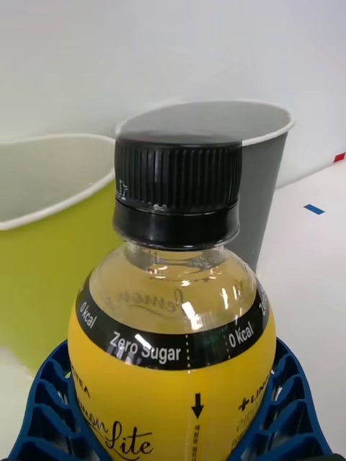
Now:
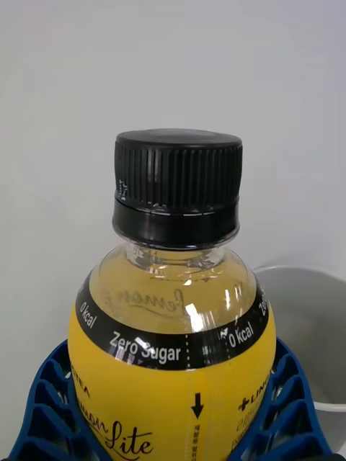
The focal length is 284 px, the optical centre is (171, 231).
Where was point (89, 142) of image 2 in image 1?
out of view
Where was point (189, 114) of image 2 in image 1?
out of view
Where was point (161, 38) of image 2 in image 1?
out of view
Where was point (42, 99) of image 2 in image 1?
out of view
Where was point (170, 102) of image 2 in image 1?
out of view
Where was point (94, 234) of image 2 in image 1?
out of view
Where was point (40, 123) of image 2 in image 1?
out of view
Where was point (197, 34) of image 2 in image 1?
out of view
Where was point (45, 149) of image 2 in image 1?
out of view
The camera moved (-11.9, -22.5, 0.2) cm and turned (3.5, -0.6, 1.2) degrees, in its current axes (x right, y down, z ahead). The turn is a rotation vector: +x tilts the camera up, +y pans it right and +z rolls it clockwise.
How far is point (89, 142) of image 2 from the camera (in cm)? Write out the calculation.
Match in image 1: out of view, so can't triangulate
Depth by eye ≈ 25.4 cm
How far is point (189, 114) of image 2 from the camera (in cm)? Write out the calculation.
Match in image 1: out of view, so can't triangulate
Depth by eye ≈ 29.4 cm
